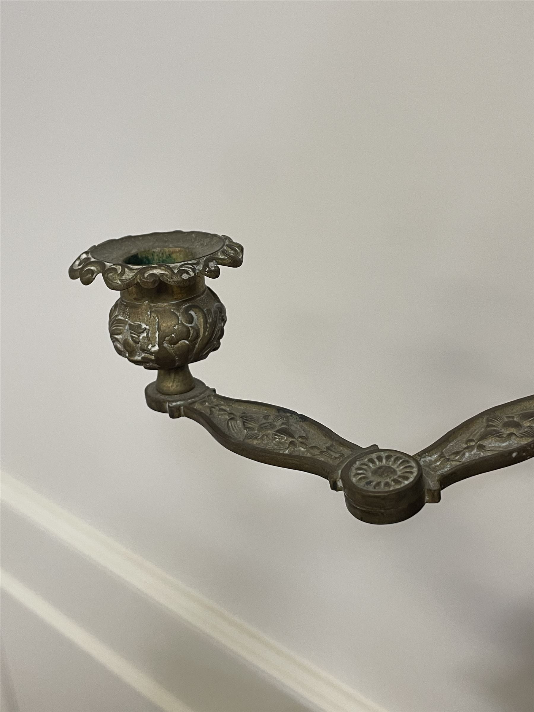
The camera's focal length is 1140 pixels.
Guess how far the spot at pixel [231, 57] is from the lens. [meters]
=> About 0.525m.
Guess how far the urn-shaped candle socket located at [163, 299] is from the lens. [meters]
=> About 0.373m.
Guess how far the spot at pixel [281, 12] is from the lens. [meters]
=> About 0.500m.
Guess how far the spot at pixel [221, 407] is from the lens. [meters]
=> About 0.392m.
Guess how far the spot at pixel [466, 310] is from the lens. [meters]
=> About 0.482m.
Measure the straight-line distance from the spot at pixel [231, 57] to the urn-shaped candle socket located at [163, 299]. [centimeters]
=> About 19.4cm.
